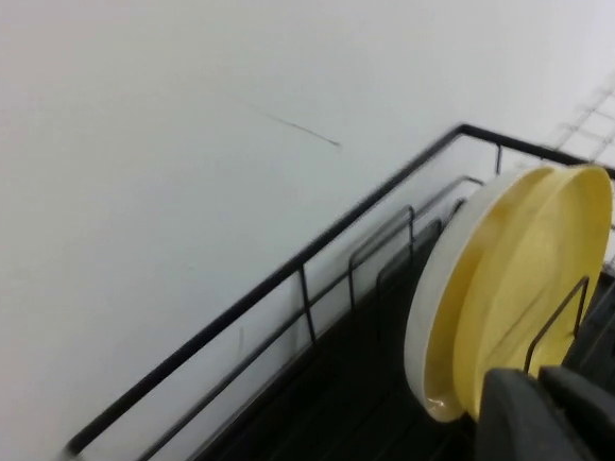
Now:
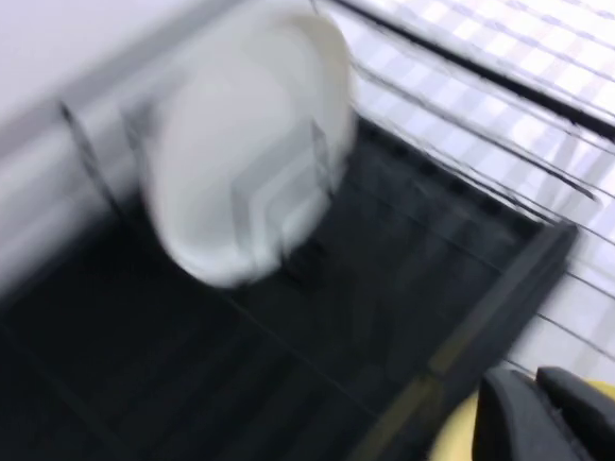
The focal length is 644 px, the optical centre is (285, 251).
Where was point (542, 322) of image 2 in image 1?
out of view
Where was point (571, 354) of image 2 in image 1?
out of view
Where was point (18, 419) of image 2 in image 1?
out of view
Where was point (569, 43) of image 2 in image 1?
out of view
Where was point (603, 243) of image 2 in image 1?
out of view
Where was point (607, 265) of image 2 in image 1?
out of view
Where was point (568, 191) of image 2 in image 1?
out of view
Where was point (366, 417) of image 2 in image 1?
out of view
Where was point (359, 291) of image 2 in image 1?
hidden
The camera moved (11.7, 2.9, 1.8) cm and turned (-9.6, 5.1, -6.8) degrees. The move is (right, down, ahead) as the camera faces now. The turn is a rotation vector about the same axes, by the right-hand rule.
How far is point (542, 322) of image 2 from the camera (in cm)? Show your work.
In image 1: out of view, so can't triangulate
Estimated depth ≈ 51.3 cm
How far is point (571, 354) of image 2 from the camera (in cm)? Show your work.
In image 1: out of view, so can't triangulate
Estimated depth ≈ 49.6 cm
